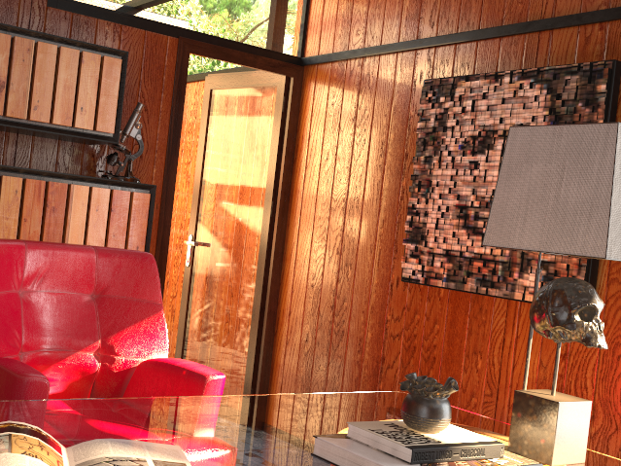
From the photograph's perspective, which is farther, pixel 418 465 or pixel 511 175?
pixel 511 175

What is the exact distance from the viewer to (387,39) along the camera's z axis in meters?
4.02

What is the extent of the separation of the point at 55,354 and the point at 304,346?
6.00 ft

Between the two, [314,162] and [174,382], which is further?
[314,162]

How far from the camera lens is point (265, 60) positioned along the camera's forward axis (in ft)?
14.3

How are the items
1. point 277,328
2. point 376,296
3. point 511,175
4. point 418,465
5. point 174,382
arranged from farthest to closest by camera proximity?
1. point 277,328
2. point 376,296
3. point 174,382
4. point 511,175
5. point 418,465

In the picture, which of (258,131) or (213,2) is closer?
(213,2)

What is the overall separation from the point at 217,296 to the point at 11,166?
1.71 m

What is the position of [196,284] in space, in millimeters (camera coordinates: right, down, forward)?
(-652, 295, 4905)

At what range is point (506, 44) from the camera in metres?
3.46

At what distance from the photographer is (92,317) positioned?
2.72 meters

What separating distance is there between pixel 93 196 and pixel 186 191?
6.17 ft

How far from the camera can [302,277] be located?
437 centimetres

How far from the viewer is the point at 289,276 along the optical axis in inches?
176

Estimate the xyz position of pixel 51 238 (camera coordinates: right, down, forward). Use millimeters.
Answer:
(-1046, 23, 3417)

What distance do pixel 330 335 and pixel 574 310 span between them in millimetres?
2330

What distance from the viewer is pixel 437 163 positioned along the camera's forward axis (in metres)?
3.61

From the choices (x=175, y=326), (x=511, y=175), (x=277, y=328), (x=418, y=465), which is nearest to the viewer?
(x=418, y=465)

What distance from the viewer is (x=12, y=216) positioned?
332 centimetres

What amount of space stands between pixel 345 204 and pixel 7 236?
1.60 m

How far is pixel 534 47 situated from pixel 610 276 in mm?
940

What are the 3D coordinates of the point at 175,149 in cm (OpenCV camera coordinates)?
(-64, -40, 408)

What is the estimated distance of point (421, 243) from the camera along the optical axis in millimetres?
3639
